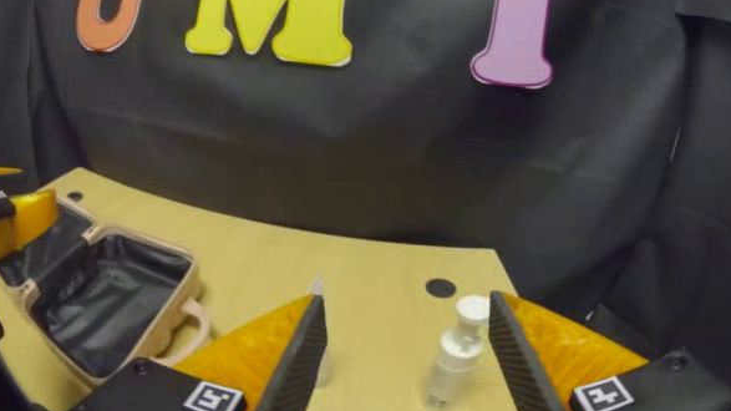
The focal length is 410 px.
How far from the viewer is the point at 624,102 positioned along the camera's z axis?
2.281 ft

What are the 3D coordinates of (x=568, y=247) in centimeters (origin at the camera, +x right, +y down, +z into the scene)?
(45.6, 11.8, 84.7)

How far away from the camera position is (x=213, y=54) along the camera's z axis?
0.72m

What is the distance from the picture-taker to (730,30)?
1.683 ft

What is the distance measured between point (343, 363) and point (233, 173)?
0.50m

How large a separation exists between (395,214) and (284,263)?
248 mm

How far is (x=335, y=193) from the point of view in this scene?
0.82 meters

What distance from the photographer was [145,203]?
2.902 feet

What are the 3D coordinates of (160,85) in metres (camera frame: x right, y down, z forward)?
(-0.445, -0.275, 0.761)

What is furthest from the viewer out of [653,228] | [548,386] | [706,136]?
[653,228]

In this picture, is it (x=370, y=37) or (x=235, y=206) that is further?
(x=235, y=206)

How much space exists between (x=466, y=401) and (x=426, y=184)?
0.47 metres

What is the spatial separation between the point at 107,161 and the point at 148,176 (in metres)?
0.14

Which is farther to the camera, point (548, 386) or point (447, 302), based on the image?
point (447, 302)

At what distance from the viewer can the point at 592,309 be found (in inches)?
37.42

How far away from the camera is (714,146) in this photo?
2.017ft

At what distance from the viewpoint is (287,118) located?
2.450 ft

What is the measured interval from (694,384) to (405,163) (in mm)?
722

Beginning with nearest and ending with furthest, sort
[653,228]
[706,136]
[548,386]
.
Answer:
[548,386] → [706,136] → [653,228]

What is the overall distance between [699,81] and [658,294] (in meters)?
0.56

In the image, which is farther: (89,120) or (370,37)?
(89,120)

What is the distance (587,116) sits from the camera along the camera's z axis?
708 mm

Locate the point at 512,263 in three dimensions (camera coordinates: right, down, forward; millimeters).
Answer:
(326, 153, 871)
